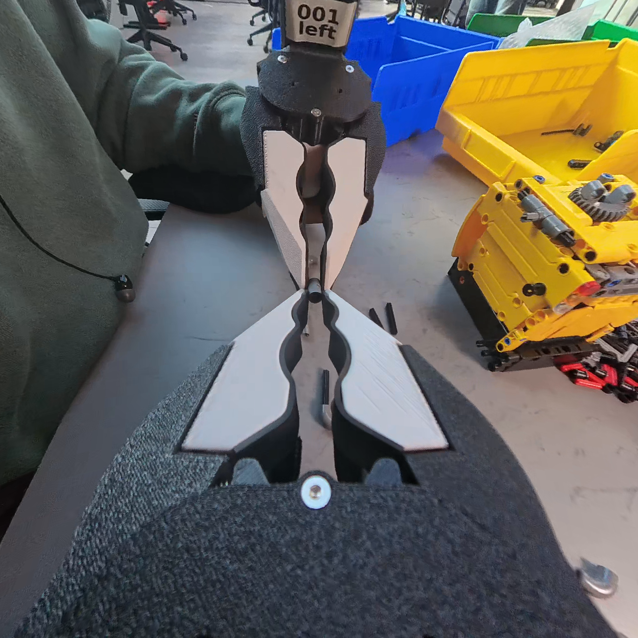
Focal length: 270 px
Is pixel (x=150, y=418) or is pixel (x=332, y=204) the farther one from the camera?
Pixel (x=332, y=204).
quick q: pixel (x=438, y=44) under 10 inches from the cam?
No.
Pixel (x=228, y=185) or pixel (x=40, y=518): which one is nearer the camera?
Pixel (x=40, y=518).
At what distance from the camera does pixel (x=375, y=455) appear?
Approximately 2.7 inches.
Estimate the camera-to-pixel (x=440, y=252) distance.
Approximately 11.1 inches.
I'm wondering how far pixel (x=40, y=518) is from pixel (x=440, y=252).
Approximately 14.1 inches.
